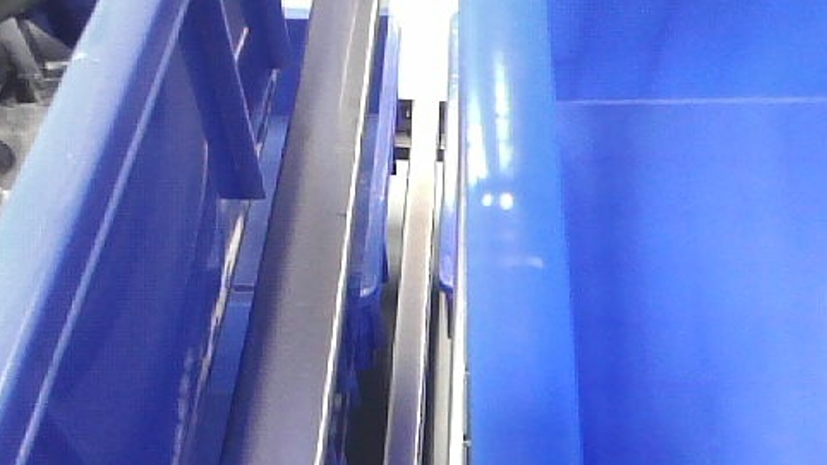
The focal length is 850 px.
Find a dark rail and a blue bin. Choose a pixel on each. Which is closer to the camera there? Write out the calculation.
Dark rail: pixel (311, 290), depth ≈ 35.5 cm
Blue bin: pixel (802, 378), depth ≈ 28.9 cm
Depths: 28.9 < 35.5
Closer: blue bin
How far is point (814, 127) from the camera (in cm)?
32.6
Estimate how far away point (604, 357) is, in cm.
28.4
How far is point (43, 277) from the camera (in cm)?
16.3
